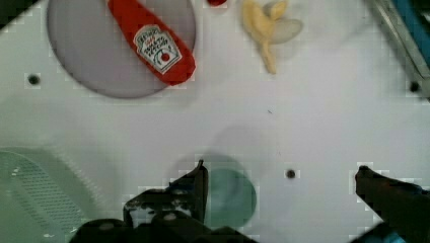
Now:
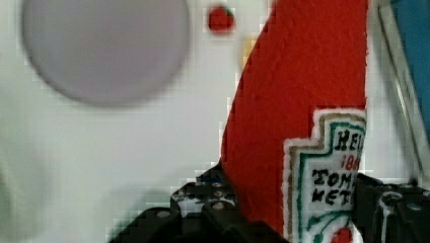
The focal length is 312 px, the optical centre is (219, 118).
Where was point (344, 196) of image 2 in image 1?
moved
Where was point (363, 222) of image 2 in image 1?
on the gripper
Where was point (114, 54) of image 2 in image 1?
[102, 143]
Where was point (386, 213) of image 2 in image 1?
on the gripper
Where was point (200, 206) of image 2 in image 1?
on the gripper
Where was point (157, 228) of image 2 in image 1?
on the gripper
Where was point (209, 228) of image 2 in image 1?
on the gripper
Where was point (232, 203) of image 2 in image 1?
on the gripper
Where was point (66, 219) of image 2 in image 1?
out of view
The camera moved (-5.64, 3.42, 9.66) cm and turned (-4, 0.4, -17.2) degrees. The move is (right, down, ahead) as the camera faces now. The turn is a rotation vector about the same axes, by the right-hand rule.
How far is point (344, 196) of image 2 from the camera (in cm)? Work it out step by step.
In image 1: it moved, so can't triangulate
Depth ~ 14.7 cm
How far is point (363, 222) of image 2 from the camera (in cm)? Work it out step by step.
In image 1: it moves with the camera, so can't triangulate
Depth ~ 13.2 cm
